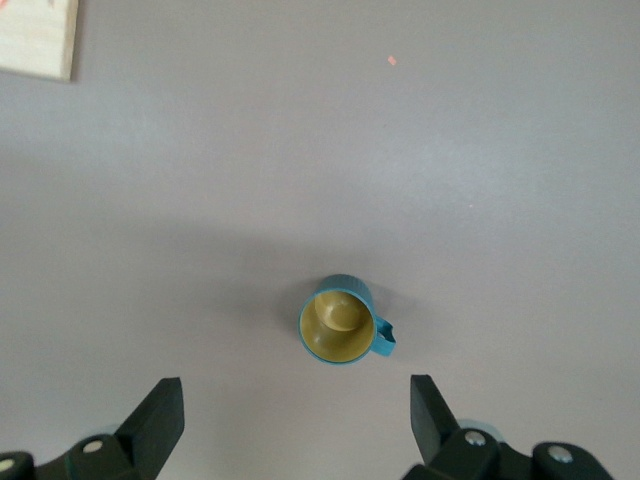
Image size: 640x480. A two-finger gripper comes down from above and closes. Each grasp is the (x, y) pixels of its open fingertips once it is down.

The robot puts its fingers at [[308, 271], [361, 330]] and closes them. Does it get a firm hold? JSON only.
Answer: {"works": false, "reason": "finger_hits_object"}

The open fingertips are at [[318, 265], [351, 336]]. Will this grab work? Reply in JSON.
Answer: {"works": false, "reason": "finger_hits_object"}

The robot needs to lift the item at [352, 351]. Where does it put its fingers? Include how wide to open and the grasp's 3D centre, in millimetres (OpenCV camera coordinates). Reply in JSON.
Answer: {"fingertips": [[298, 311], [373, 289]], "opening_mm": 90, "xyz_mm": [14, 67, 439]}

